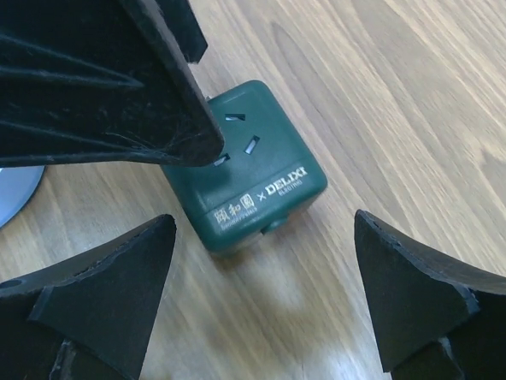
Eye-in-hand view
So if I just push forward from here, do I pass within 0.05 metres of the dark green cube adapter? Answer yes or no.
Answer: Yes.
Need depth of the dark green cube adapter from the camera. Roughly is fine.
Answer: Estimated at 0.13 metres.
